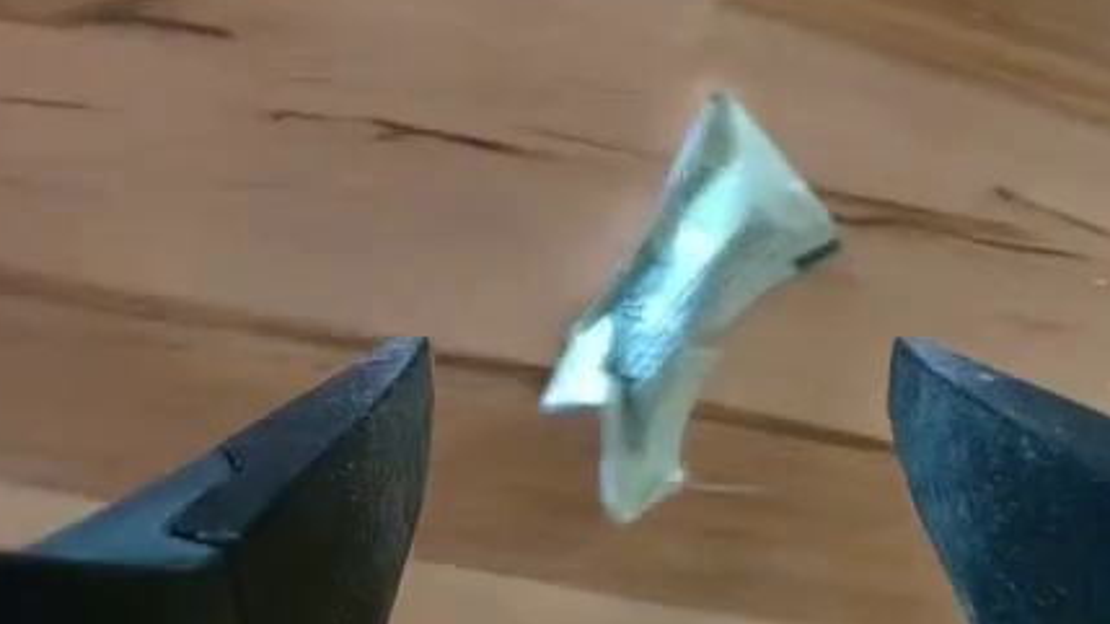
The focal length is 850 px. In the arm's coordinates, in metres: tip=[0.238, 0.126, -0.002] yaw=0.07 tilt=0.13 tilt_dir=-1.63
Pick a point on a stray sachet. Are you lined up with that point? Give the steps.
Stray sachet: pixel (743, 231)
Spot straight below the gripper: (668, 326)
Gap right in the picture ~ 0.009 m
Gap up in the picture ~ 0.014 m
Picture right, in the arm's axes = (cos(yaw), sin(yaw)) = (cos(0.07), sin(0.07)) = (0.998, 0.070)
Picture up, in the arm's axes = (-sin(yaw), cos(yaw)) = (-0.070, 0.998)
Move = gap right * picture right + gap up * picture up = 0.009 * (0.998, 0.070) + 0.014 * (-0.070, 0.998) = (0.008, 0.015) m
Target = tip + move = (0.238, 0.126) + (0.008, 0.015) = (0.246, 0.141) m
Distance to move = sqrt(0.008**2 + 0.015**2) = 0.017 m
Lined up (within 0.02 m)? 0.017 < 0.02, so yes
